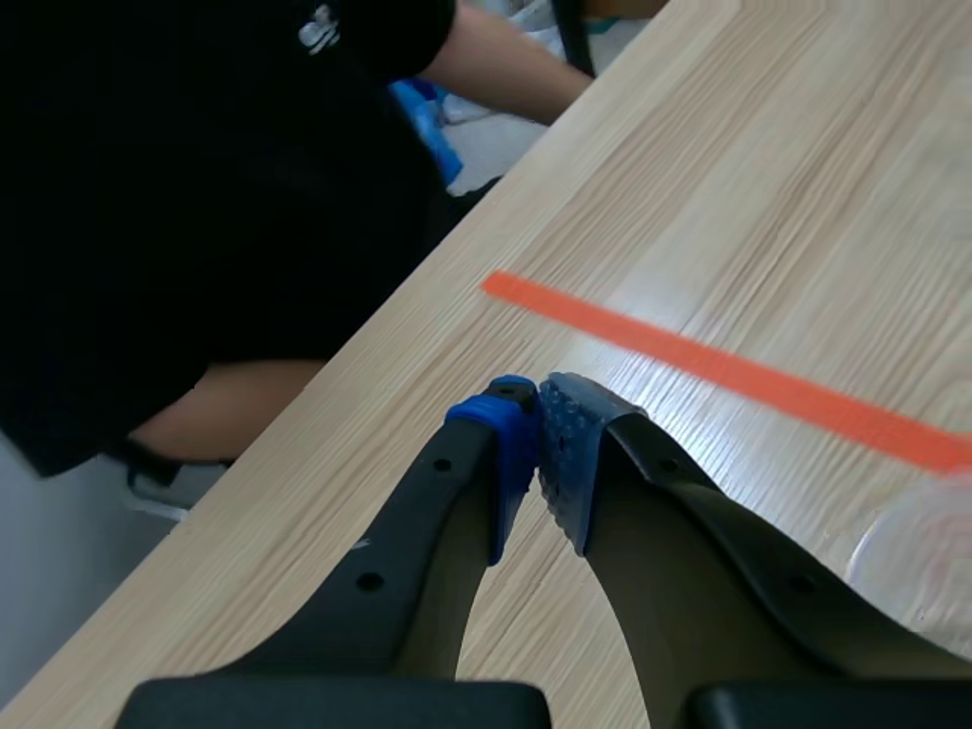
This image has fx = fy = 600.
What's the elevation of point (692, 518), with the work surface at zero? It's 185 millimetres up.
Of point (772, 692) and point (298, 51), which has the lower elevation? It's point (298, 51).
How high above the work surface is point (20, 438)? It's 50 millimetres up.
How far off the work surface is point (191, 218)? Its height is 93 millimetres.
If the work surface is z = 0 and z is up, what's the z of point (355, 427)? Its height is 0 millimetres.
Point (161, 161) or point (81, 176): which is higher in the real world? Point (81, 176) is higher.
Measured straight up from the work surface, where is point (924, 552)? Its height is 0 millimetres.
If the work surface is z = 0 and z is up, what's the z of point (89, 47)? Its height is 197 millimetres.
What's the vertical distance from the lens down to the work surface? The camera is at 258 millimetres.
